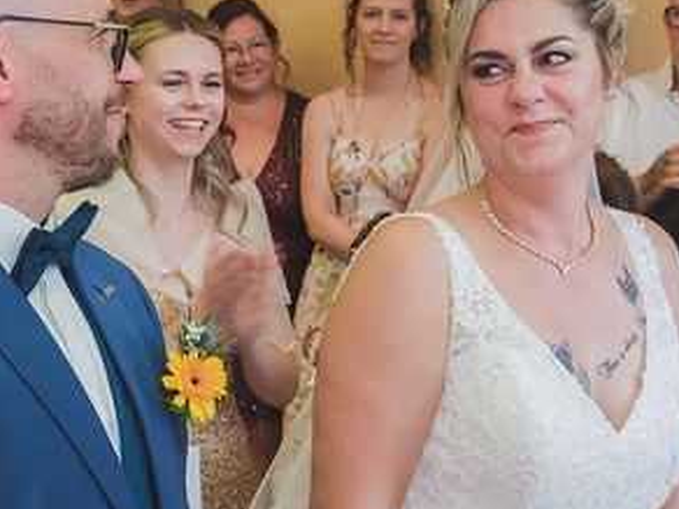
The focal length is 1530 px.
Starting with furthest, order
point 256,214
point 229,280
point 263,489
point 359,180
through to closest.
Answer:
point 359,180 > point 256,214 > point 263,489 > point 229,280

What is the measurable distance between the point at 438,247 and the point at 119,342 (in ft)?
1.58

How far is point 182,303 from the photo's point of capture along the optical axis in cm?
341

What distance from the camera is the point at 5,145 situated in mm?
1618

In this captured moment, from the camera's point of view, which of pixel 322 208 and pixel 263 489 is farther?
pixel 322 208

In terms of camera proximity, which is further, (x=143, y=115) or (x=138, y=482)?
(x=143, y=115)

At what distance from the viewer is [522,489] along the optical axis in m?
1.94

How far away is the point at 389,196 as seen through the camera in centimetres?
510

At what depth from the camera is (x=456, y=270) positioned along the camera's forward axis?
196 cm

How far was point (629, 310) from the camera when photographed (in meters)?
2.14

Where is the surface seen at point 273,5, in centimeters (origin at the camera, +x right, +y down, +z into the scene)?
(-28, -103, 635)

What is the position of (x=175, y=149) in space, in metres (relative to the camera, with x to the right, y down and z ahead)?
(-0.38, -0.24, 3.55)

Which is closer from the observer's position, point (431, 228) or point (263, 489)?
point (431, 228)

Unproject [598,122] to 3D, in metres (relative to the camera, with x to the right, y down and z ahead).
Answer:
(0.35, -0.18, 2.11)

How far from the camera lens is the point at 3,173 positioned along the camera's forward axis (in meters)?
1.61

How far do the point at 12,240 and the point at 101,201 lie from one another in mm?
1998

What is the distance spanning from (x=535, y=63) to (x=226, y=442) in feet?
5.17

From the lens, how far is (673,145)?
4.74 meters

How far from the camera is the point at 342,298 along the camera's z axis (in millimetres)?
1947

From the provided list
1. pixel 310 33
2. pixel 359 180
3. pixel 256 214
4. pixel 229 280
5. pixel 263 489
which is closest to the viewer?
pixel 229 280

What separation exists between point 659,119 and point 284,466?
2.20 m

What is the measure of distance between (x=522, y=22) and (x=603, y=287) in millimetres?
379

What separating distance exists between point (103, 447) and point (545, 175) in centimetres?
79
